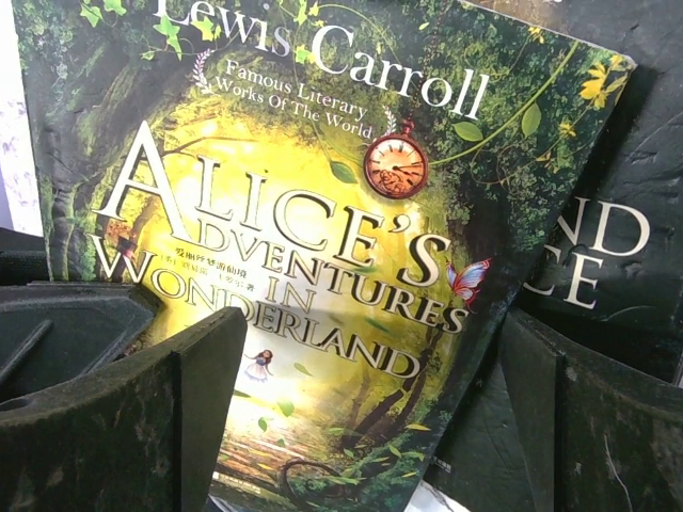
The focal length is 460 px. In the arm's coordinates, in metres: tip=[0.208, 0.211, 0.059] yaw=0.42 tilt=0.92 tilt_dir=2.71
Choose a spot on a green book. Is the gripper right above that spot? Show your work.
Green book: at (311, 157)
Where the gripper would land: (367, 316)
Error right in the picture ≈ -0.003 m
Error up in the picture ≈ 0.050 m
Picture right, in the arm's axes = (cos(yaw), sin(yaw)) = (cos(0.42), sin(0.42)) = (0.913, 0.408)
Picture up, in the arm's axes = (-sin(yaw), cos(yaw)) = (-0.408, 0.913)
Move = error right × picture right + error up × picture up = -0.003 × (0.913, 0.408) + 0.050 × (-0.408, 0.913) = (-0.023, 0.044) m
Goal = tip + move = (0.208, 0.211) + (-0.023, 0.044) = (0.185, 0.255) m
Distance to move = √((-0.023)² + 0.044²) = 0.050 m
Lined up (within 0.02 m)? 0.050 ≥ 0.02, so no
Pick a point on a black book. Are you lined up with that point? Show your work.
Black book: at (632, 253)
Where the gripper would land: (367, 316)
Error right in the picture ≈ 0.068 m
Error up in the picture ≈ 0.025 m
Picture right, in the arm's axes = (cos(yaw), sin(yaw)) = (cos(0.42), sin(0.42)) = (0.913, 0.408)
Picture up, in the arm's axes = (-sin(yaw), cos(yaw)) = (-0.408, 0.913)
Move = error right × picture right + error up × picture up = 0.068 × (0.913, 0.408) + 0.025 × (-0.408, 0.913) = (0.052, 0.051) m
Goal = tip + move = (0.208, 0.211) + (0.052, 0.051) = (0.260, 0.262) m
Distance to move = √(0.052² + 0.051²) = 0.073 m
Lined up (within 0.02 m)? 0.073 ≥ 0.02, so no
